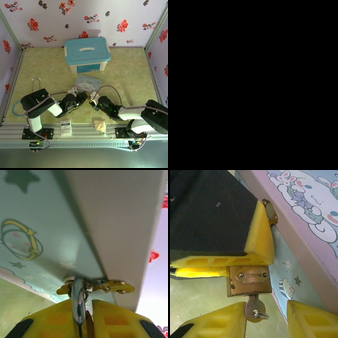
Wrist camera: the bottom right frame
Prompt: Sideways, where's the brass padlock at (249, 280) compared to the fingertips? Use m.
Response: 0.010 m left

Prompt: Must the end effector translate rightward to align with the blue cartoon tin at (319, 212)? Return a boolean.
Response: true

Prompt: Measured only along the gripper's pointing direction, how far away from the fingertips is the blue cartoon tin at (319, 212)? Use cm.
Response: 3.1 cm

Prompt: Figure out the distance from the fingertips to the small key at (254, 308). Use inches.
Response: 0.5 in

